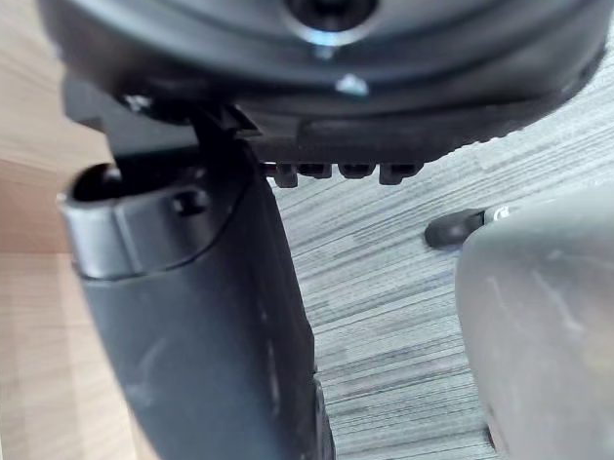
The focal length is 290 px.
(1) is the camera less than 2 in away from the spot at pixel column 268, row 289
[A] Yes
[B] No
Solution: [B] No
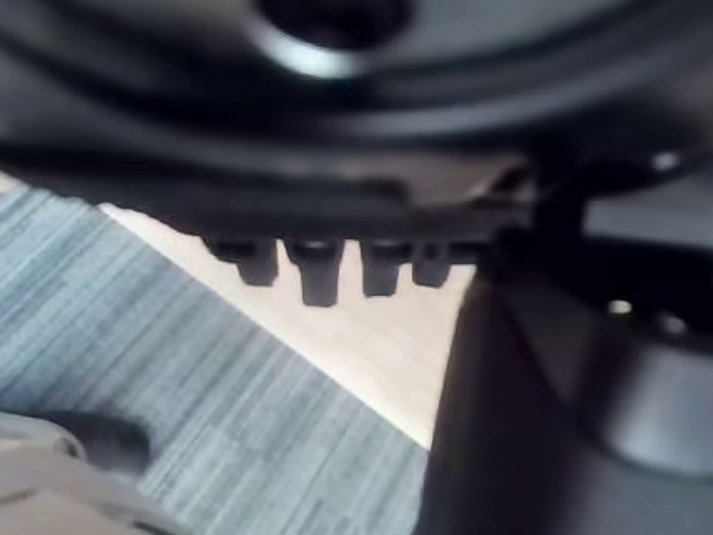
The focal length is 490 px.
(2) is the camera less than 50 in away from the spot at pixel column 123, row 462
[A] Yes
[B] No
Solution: [A] Yes
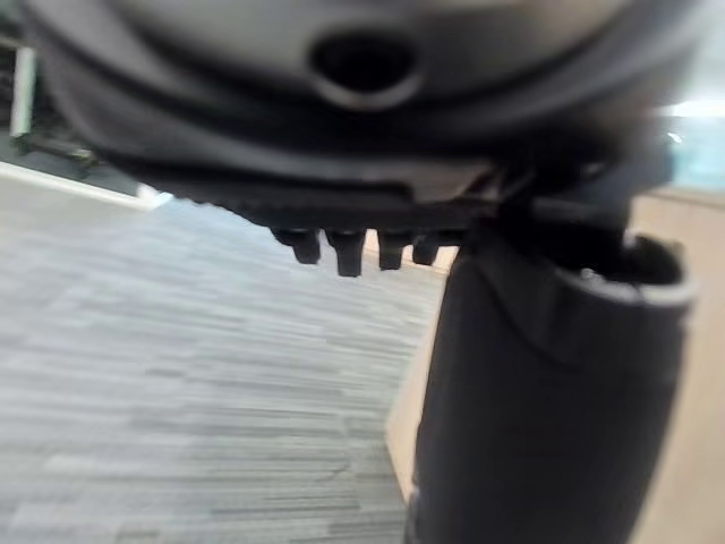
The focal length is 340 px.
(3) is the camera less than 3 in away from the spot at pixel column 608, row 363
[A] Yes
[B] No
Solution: [A] Yes
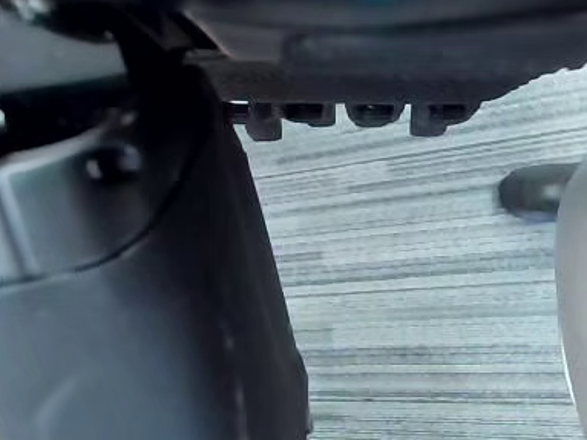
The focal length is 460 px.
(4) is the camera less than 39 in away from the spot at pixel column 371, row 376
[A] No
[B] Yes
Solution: [B] Yes
